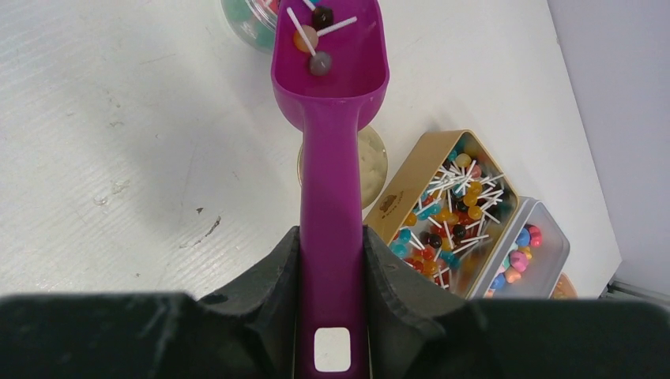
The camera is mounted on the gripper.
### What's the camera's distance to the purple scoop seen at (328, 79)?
approx. 19.0 cm

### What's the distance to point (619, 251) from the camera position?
approx. 56.9 cm

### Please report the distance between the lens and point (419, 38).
approx. 33.2 cm

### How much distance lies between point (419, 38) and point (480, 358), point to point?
approx. 34.8 cm

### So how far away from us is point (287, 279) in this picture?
approx. 9.0 cm

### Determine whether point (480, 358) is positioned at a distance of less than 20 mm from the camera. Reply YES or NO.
NO

